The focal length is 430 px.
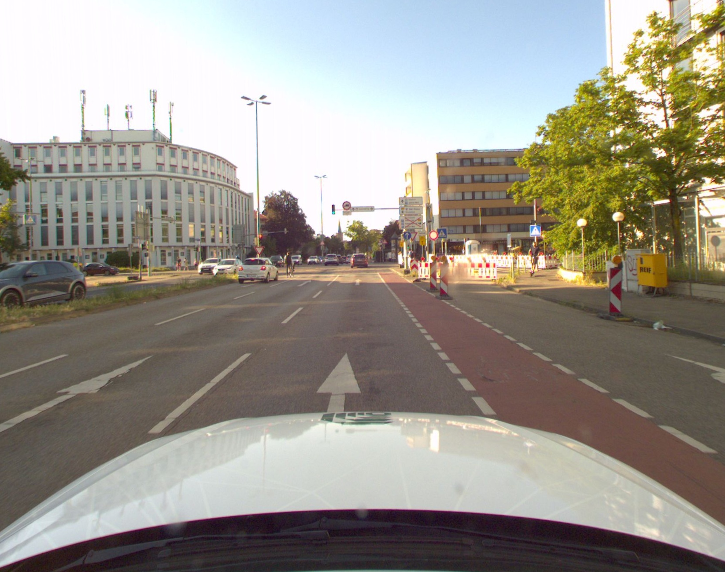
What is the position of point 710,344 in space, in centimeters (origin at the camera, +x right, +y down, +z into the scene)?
(585, 94, 749)

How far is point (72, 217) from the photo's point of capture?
73.6 m

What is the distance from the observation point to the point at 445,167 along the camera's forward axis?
71.1 m

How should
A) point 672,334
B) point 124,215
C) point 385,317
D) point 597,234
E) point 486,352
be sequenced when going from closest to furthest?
point 486,352 < point 672,334 < point 385,317 < point 597,234 < point 124,215

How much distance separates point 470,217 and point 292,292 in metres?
59.2

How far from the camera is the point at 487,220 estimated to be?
72.1 m

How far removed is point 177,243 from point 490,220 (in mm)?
53569

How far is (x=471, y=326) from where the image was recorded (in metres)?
9.11

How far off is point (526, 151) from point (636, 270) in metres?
11.6

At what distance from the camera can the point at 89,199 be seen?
224 ft

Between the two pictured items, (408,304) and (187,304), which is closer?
(408,304)

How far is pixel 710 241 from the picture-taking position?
15.2m

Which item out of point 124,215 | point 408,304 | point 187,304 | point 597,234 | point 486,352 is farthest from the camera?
point 124,215

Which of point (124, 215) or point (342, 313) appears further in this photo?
point (124, 215)

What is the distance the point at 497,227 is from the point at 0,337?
71.4 metres

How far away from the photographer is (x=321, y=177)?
68.0m

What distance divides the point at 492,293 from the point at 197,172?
239 ft

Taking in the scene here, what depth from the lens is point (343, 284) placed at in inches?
913

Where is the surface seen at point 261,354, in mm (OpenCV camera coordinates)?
(-1571, 1026, 6672)

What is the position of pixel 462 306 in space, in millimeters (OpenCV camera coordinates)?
(2876, 560, 12537)

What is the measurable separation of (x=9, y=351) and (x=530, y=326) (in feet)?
32.1

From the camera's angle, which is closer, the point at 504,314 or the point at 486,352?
the point at 486,352

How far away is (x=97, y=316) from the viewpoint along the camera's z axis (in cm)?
1170
